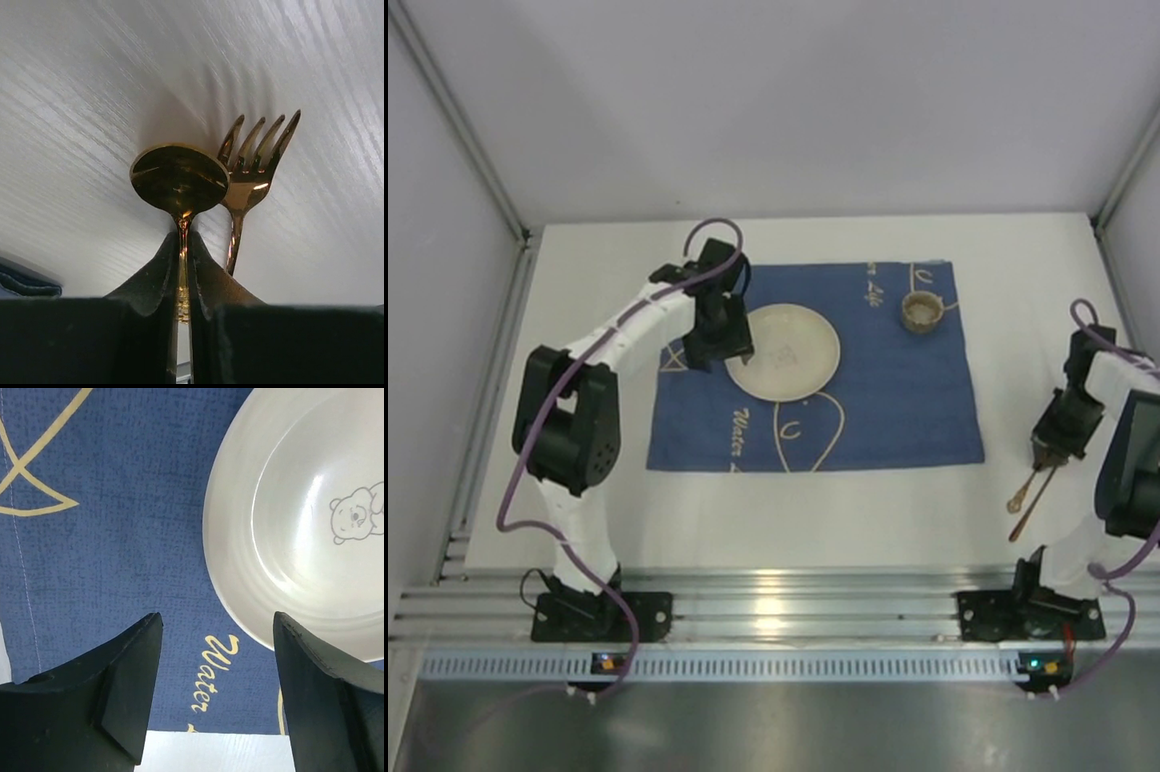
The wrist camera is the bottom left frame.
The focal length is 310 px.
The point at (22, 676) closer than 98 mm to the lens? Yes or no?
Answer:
no
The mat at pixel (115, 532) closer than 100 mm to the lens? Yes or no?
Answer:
no
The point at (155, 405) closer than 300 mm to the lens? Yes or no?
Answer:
yes
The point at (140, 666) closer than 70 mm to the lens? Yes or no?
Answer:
no
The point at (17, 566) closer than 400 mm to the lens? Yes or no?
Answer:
yes
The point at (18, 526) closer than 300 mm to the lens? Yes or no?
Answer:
yes
